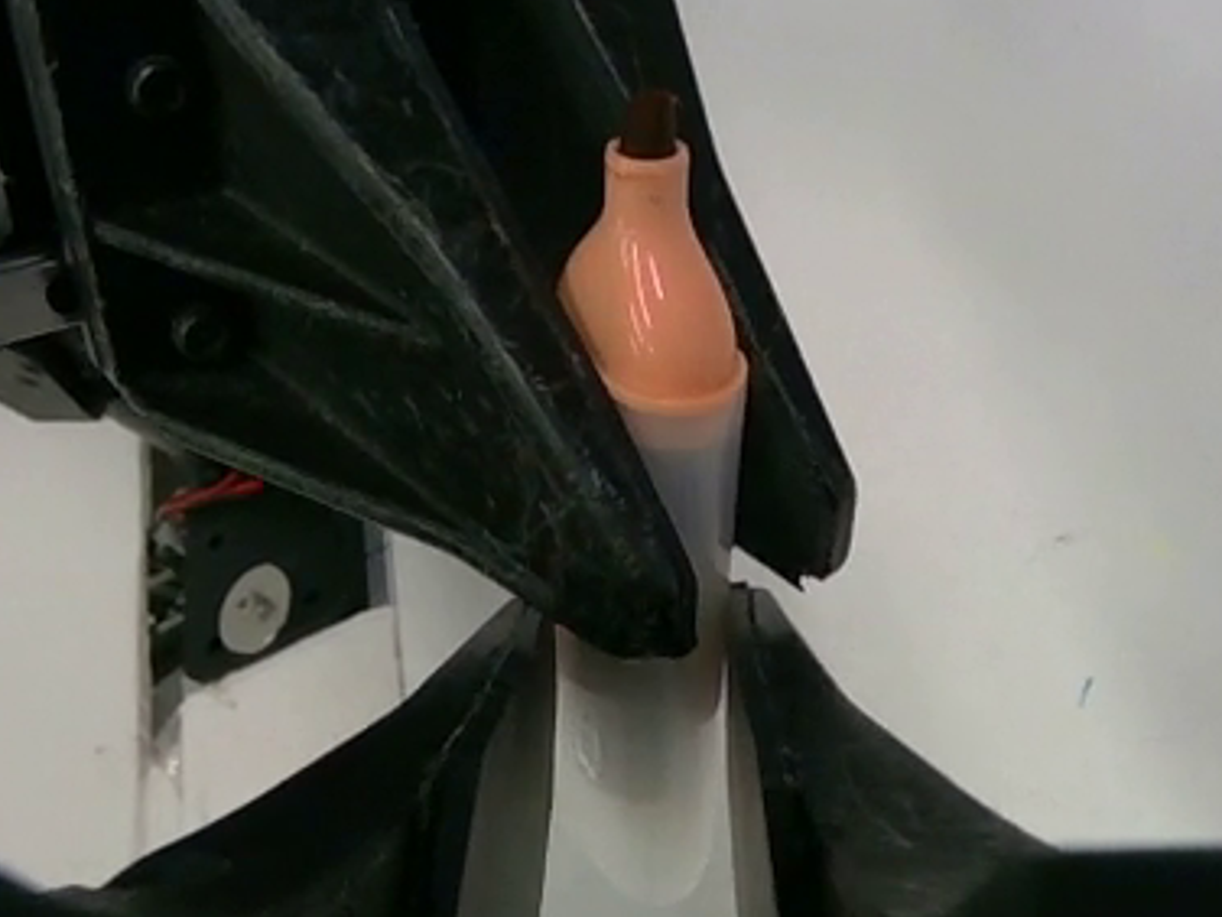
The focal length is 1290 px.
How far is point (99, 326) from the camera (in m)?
0.147
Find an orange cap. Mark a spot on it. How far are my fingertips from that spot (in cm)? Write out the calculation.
Where the fingertips would meet: pixel (640, 618), depth ≈ 14.9 cm
Orange cap: pixel (648, 304), depth ≈ 11.9 cm
Forward = object depth − fingertip depth = 11.9 − 14.9 = -3.0 cm
Right of the fingertips ≈ 0.2 cm
Down from the fingertips ≈ -3.3 cm
Distance = √(forward² + right² + down²) = √((-3.0)² + 0.2² + (-3.3)²) = 4.5 cm
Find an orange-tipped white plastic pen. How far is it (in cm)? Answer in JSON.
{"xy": [638, 720], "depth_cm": 13.8}
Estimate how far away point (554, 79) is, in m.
0.133
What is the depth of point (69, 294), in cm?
15.5
